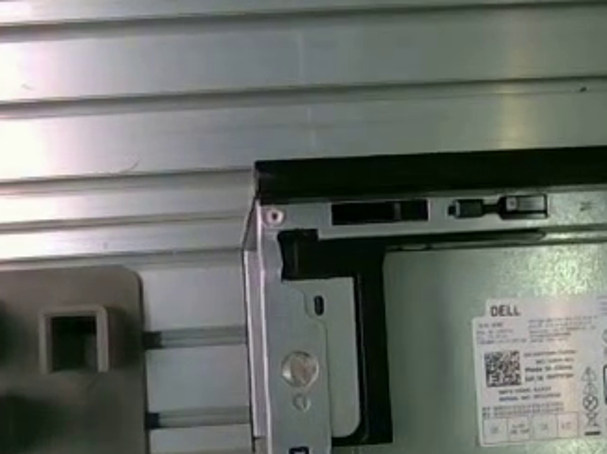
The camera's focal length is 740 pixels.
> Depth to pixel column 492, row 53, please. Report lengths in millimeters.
Close to 395 millimeters.
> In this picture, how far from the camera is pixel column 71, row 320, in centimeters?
Estimated at 32.4 centimeters.
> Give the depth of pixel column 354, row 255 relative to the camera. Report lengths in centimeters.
Somewhere near 20.3 centimeters.
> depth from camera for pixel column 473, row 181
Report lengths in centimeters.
Estimated at 20.9 centimeters.
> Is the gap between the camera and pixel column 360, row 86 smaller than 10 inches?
no
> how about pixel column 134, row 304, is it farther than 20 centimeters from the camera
yes
